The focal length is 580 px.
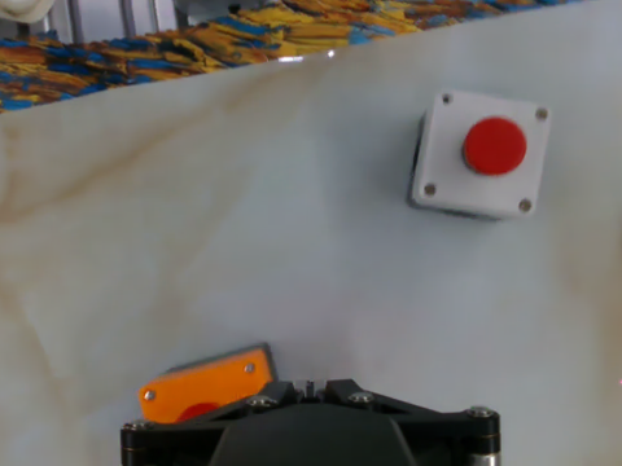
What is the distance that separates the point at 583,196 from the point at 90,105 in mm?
370

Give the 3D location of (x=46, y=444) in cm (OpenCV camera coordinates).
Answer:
(-19.6, 15.7, 43.3)

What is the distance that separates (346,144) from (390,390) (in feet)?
0.602

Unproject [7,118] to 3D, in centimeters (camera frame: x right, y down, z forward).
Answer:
(-22.8, -8.6, 44.4)

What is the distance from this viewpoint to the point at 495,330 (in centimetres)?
42.4

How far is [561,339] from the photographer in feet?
1.385

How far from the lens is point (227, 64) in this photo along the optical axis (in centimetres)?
44.0

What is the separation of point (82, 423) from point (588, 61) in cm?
45.7

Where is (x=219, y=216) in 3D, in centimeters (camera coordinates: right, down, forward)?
(-6.8, -1.2, 43.5)

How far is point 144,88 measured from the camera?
1.448 ft

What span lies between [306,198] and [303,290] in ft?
0.223

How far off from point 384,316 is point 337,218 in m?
0.080

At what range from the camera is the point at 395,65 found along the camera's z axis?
17.12 inches

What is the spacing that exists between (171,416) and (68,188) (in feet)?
0.626

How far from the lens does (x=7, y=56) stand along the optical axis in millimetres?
440

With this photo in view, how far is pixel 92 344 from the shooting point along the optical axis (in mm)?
435

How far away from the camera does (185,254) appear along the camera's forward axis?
1.427ft

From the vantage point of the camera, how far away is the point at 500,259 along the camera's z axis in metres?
0.426
